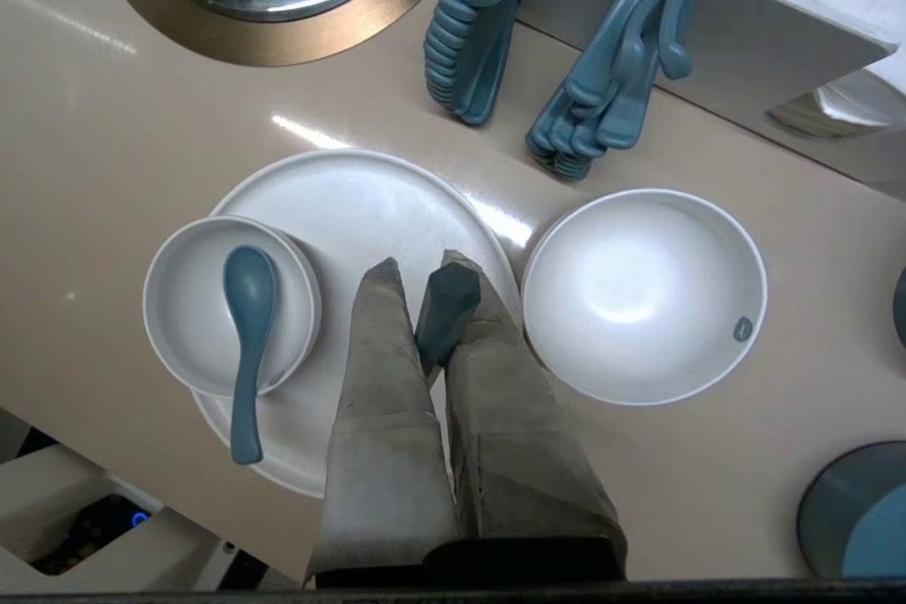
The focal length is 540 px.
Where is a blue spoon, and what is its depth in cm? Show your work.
Pixel: (249, 335)
Edges: (250, 246), (250, 464)
Size in the image = 464 − 246 = 218 px
Actual size ≈ 14.1 cm
Depth = focal length × actual size ÷ size in the image = 540 × 14.1 ÷ 218 = 34.9 cm
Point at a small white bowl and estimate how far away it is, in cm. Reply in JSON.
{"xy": [197, 309], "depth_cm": 38.1}
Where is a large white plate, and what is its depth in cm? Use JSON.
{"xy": [364, 202], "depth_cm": 37.2}
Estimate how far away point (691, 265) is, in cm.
29.4
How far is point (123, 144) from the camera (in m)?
0.414
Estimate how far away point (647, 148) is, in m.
0.341
